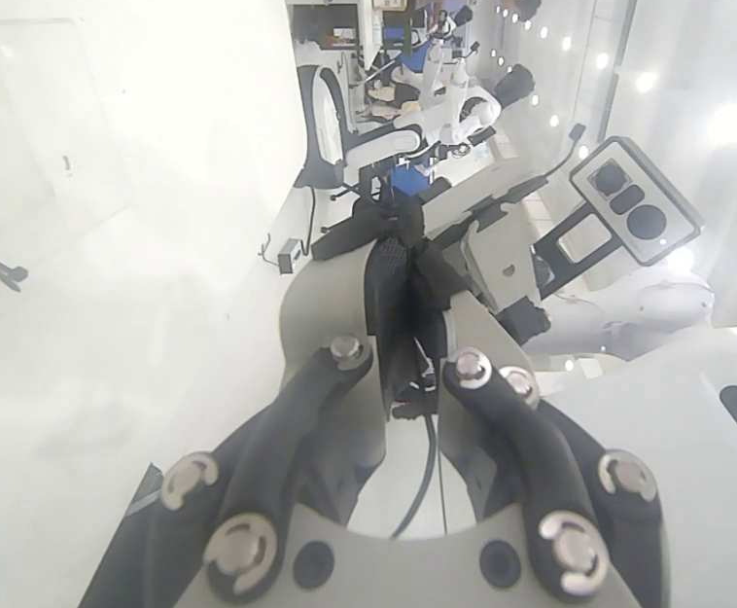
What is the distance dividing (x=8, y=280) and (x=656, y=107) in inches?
250.39

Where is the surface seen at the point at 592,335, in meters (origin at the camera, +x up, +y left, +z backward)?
(-0.041, -0.311, -0.570)

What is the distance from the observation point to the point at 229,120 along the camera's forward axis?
46.8 cm

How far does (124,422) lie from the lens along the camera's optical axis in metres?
0.33

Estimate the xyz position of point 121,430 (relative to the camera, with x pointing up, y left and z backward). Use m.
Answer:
(-0.080, 0.161, -0.323)

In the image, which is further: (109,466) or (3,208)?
(109,466)

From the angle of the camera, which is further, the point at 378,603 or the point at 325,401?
the point at 325,401

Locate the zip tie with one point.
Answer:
(429, 477)

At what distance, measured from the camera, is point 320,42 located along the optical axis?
9.094 feet

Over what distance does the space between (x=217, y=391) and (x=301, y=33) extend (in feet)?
7.45

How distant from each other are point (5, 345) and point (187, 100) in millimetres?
249

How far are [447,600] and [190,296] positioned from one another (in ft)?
1.25

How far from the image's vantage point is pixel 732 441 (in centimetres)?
33.4

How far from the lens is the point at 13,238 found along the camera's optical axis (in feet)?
0.78

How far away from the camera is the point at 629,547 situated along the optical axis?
0.07 m

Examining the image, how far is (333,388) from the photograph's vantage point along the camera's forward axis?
95 millimetres

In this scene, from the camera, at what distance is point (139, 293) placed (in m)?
0.34

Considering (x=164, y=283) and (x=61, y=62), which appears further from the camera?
(x=164, y=283)
